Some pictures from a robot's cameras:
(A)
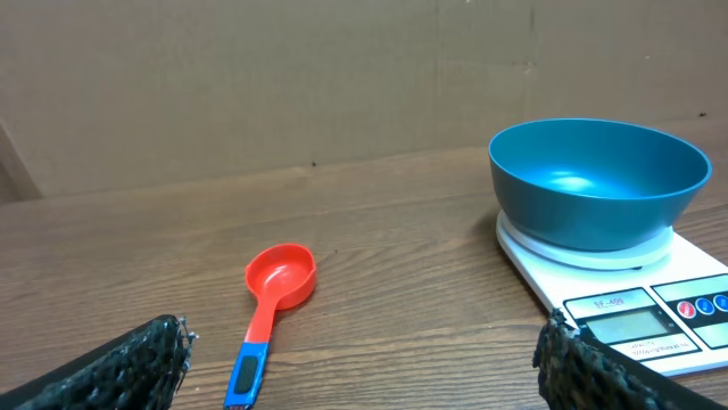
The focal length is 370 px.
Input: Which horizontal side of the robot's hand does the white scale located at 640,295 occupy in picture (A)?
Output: Right.
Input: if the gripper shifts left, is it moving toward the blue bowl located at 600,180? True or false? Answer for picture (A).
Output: False.
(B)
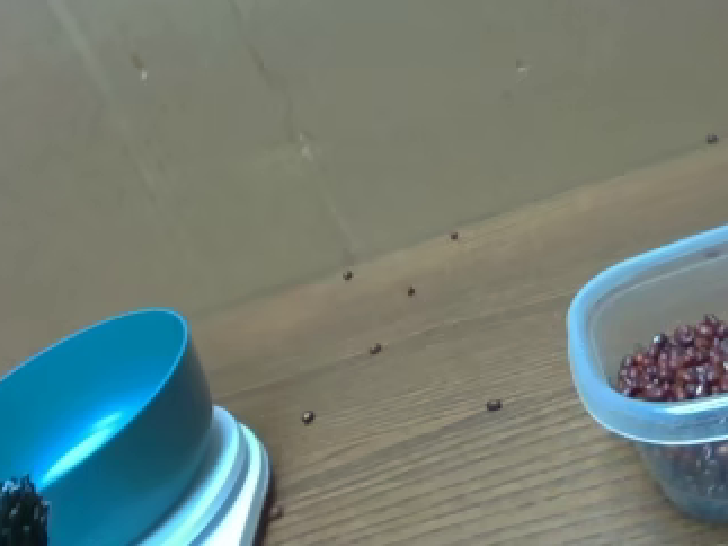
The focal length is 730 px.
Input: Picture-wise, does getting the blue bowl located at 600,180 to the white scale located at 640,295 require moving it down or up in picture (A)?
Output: Down.
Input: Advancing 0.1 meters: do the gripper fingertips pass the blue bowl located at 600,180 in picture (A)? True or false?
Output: False.
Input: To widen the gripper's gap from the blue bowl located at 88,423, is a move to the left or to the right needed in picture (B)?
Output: Right.
